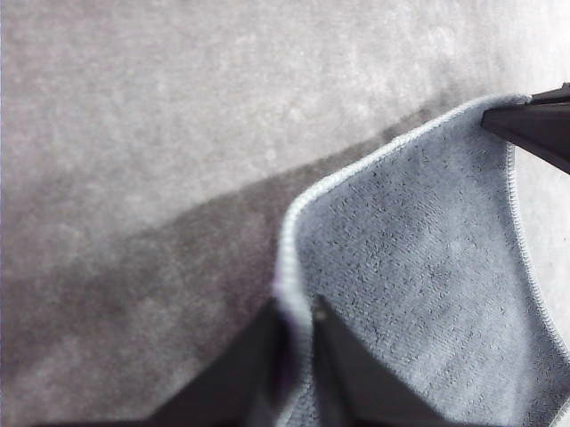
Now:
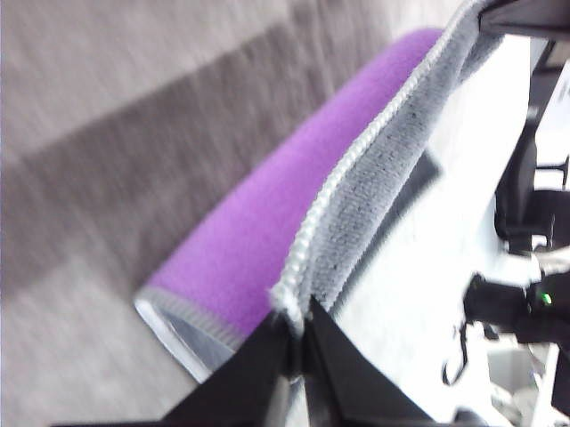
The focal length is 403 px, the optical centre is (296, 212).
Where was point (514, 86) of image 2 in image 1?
out of view
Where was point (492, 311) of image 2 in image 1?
out of view
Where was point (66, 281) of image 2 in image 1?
out of view
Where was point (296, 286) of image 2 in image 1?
moved
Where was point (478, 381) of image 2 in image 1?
out of view
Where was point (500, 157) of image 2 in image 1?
out of view
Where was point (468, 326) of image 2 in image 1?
out of view
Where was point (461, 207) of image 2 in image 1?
out of view
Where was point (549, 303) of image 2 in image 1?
out of view
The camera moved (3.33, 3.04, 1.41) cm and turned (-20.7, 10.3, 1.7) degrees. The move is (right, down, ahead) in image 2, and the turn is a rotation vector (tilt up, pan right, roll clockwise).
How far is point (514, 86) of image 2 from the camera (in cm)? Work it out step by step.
Match in image 1: out of view, so can't triangulate
Depth ≈ 61.5 cm
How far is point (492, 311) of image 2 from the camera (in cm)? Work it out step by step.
Match in image 1: out of view, so can't triangulate
Depth ≈ 51.4 cm
